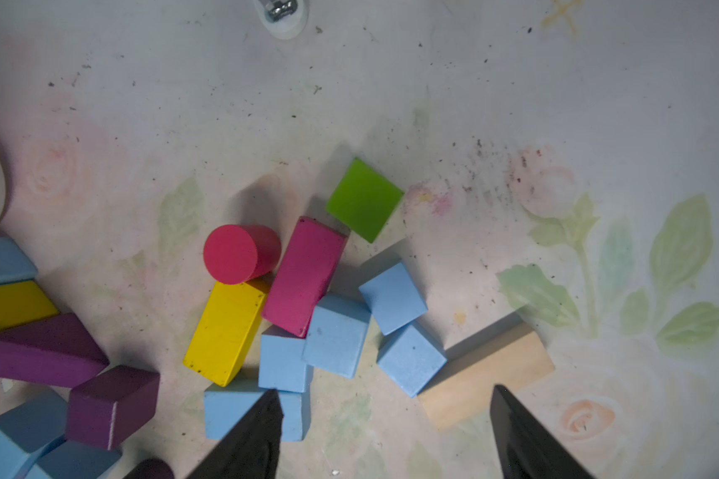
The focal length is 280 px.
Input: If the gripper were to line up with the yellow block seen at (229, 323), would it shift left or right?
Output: left
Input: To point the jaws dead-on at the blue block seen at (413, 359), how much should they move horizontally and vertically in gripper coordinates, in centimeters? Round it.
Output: right by 2 cm; down by 4 cm
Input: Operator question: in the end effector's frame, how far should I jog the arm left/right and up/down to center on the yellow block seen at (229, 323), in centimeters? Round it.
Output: left by 9 cm; down by 3 cm
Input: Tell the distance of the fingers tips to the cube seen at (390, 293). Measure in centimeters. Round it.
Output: 7 cm
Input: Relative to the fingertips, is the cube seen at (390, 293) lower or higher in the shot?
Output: higher
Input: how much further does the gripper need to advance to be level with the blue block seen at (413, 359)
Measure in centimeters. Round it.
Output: 5 cm
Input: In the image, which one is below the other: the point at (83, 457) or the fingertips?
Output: the point at (83, 457)
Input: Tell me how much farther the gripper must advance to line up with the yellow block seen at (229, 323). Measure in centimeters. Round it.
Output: 6 cm
